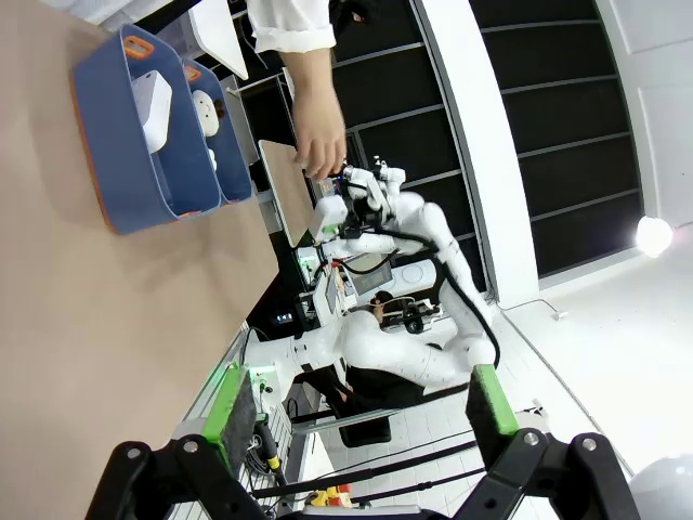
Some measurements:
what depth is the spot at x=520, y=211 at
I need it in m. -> In camera coordinates, the spot at x=520, y=211 has a depth of 3.46 metres.
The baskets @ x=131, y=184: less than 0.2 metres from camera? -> no
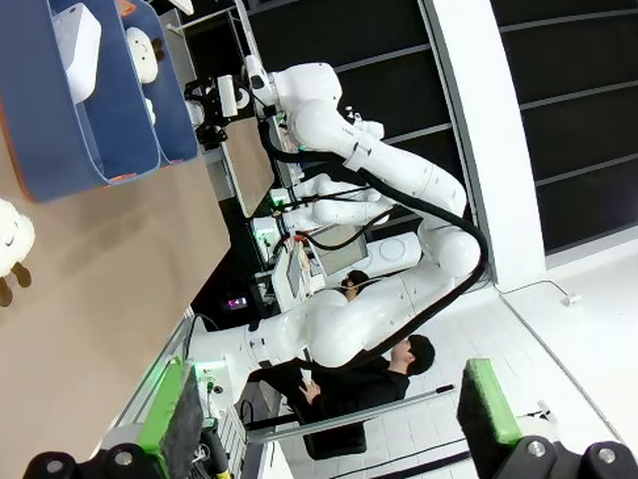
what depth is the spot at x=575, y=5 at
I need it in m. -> In camera coordinates, the spot at x=575, y=5 has a depth of 3.14 metres.
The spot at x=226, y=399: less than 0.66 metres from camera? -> no
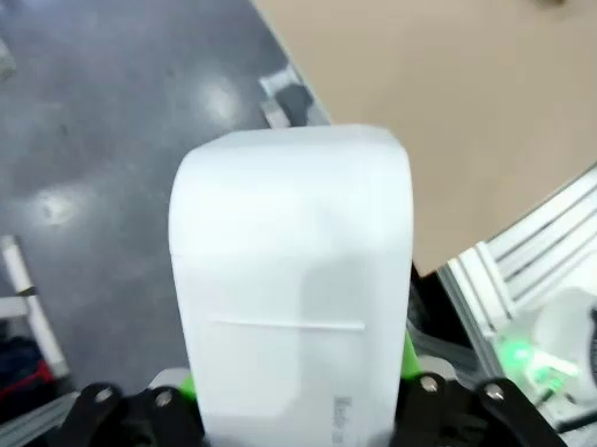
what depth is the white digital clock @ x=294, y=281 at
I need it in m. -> In camera coordinates, the white digital clock @ x=294, y=281 has a depth of 0.08 metres.
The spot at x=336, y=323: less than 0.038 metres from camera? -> no
